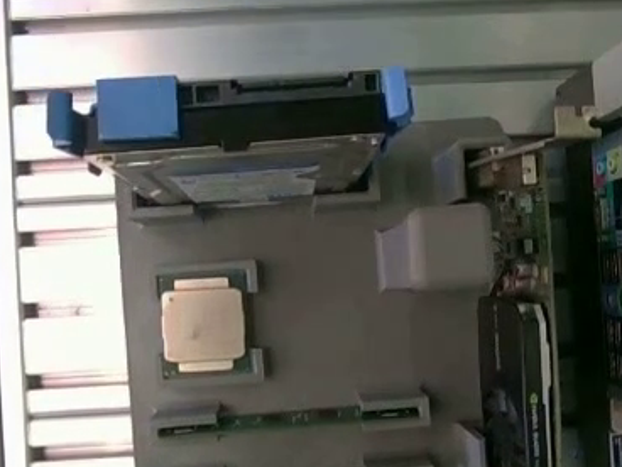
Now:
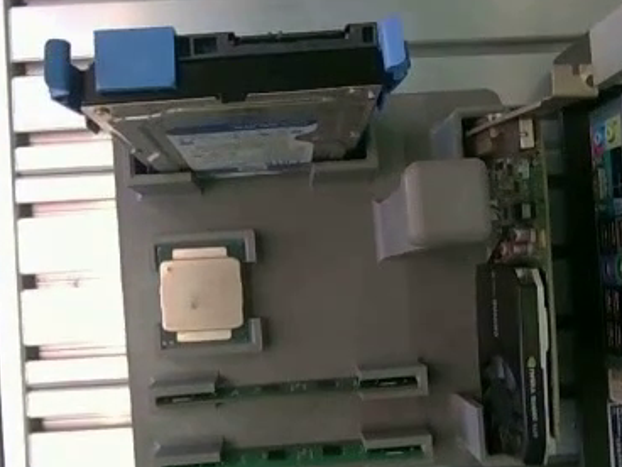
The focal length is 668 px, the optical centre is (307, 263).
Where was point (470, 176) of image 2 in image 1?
[474, 222]
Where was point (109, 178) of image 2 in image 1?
[110, 206]
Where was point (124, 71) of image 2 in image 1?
[126, 121]
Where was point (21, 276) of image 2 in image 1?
[22, 305]
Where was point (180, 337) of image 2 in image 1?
[181, 367]
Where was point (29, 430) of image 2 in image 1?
[31, 459]
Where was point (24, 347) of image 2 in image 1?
[26, 376]
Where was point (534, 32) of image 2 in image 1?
[536, 60]
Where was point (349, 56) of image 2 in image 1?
[351, 104]
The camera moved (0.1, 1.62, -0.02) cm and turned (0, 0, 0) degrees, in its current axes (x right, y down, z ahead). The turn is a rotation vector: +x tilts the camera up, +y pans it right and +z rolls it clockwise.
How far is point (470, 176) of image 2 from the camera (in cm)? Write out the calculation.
Match in image 1: (474, 222)
Lens distortion: small
Corrected for the turn = (474, 222) rotated by (0, 0, 0) degrees = (474, 222)
Disparity in y = 222 − 176 = 46 px
Pixels from centre = 222 − 263 = -41 px
Depth = (focal length × move down − pixels from centre × move ahead) ÷ disparity = (668 × 1.62 − (-41) × (-0.02)) ÷ 46 = (1082.16 − 0.82) ÷ 46 = 1081.34 ÷ 46 = 23.5 cm
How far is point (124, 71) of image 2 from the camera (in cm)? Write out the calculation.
Match in image 1: (126, 121)
Lens distortion: small
Corrected for the turn = (126, 121) rotated by (0, 0, 0) degrees = (126, 121)
Disparity in y = 121 − 71 = 50 px
Pixels from centre = 121 − 263 = -142 px
Depth = (focal length × move down − pixels from centre × move ahead) ÷ disparity = (668 × 1.62 − (-142) × (-0.02)) ÷ 50 = (1082.16 − 2.84) ÷ 50 = 1079.32 ÷ 50 = 21.6 cm
